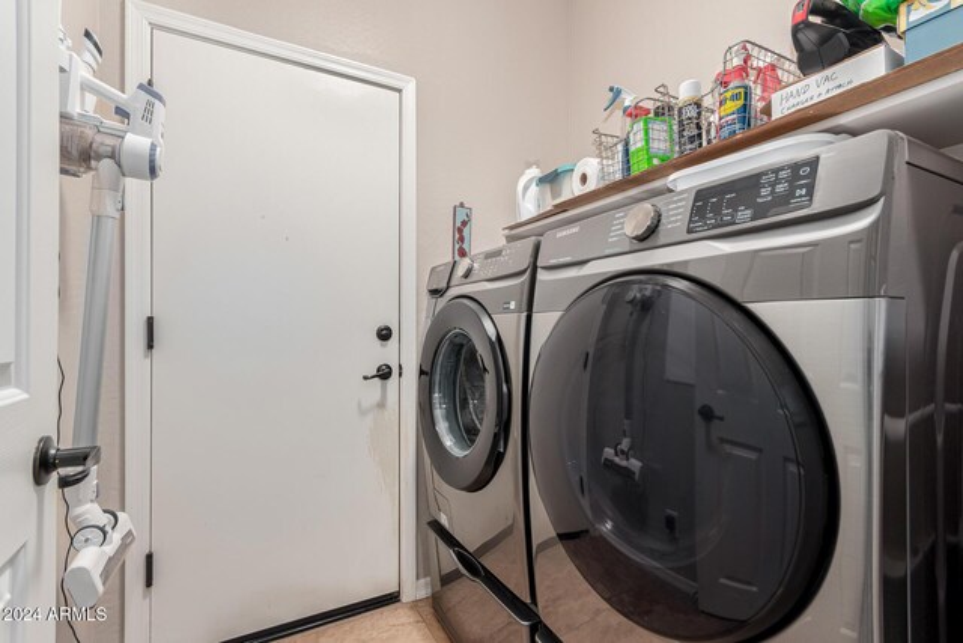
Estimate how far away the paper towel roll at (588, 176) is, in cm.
153.0
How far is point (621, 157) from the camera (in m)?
1.532
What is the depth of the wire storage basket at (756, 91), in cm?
115.7
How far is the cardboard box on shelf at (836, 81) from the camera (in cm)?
85.6
